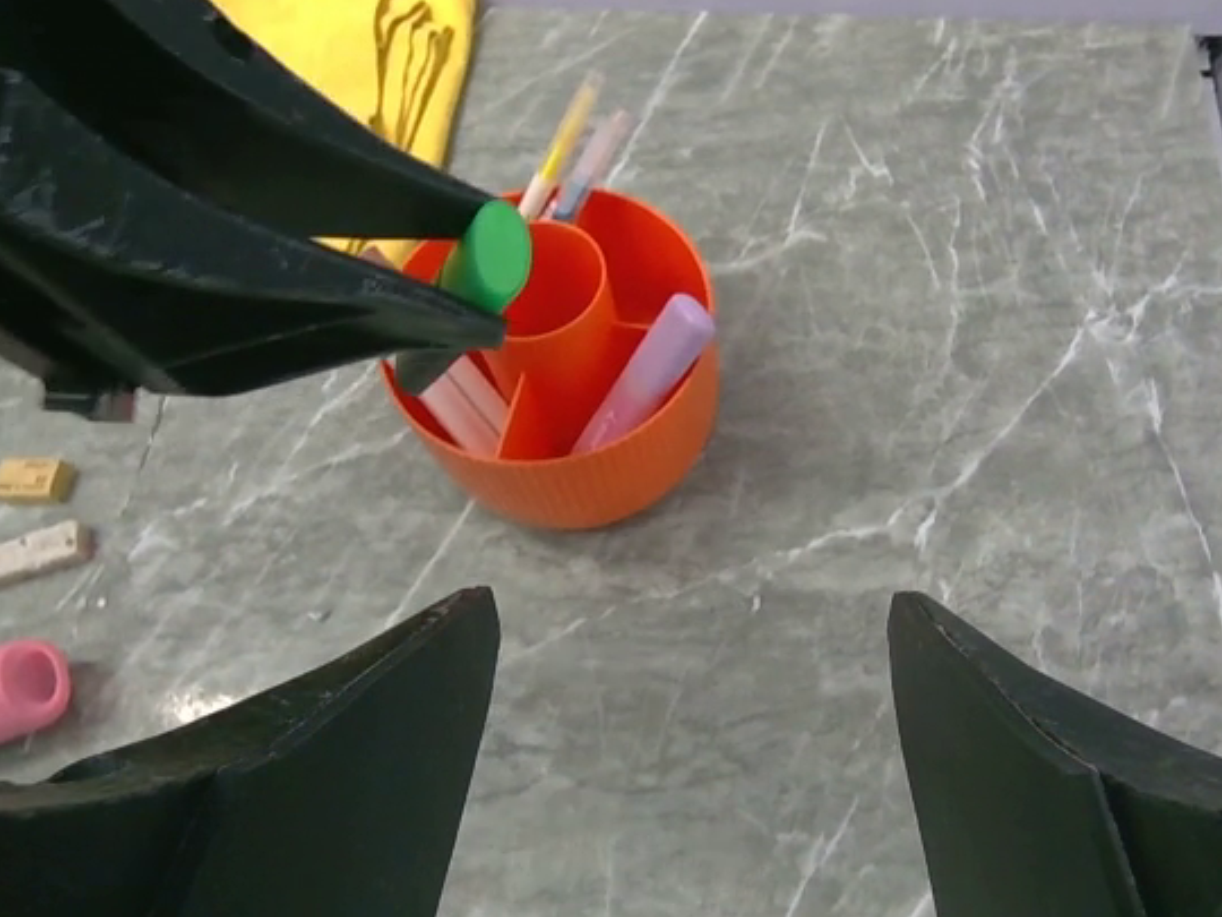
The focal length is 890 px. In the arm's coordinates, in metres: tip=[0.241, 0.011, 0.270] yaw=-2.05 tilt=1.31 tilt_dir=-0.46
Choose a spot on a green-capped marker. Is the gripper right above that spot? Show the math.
Green-capped marker: at (487, 268)
Where the gripper would land: (749, 795)
Error right in the image ≈ -0.056 m
Error up in the image ≈ 0.098 m
Image right, in the arm's axes = (cos(yaw), sin(yaw)) = (cos(-2.05), sin(-2.05)) = (-0.461, -0.887)
Image up, in the arm's axes = (-sin(yaw), cos(yaw)) = (0.887, -0.461)
Move = error right × image right + error up × image up = -0.056 × (-0.461, -0.887) + 0.098 × (0.887, -0.461) = (0.113, 0.004) m
New position = tip + move = (0.241, 0.011) + (0.113, 0.004) = (0.354, 0.015) m
Distance to move = √(0.113² + 0.004²) = 0.113 m
Lined up (within 0.02 m)? 0.113 ≥ 0.02, so no
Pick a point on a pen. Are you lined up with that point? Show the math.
Pen: at (553, 159)
Where the gripper would land: (749, 795)
Error right in the image ≈ -0.083 m
Error up in the image ≈ 0.263 m
Image right, in the arm's axes = (cos(yaw), sin(yaw)) = (cos(-2.05), sin(-2.05)) = (-0.461, -0.887)
Image up, in the arm's axes = (-sin(yaw), cos(yaw)) = (0.887, -0.461)
Move = error right × image right + error up × image up = -0.083 × (-0.461, -0.887) + 0.263 × (0.887, -0.461) = (0.272, -0.048) m
New position = tip + move = (0.241, 0.011) + (0.272, -0.048) = (0.513, -0.037) m
Distance to move = √(0.272² + (-0.048)²) = 0.276 m
Lined up (within 0.02 m)? 0.276 ≥ 0.02, so no
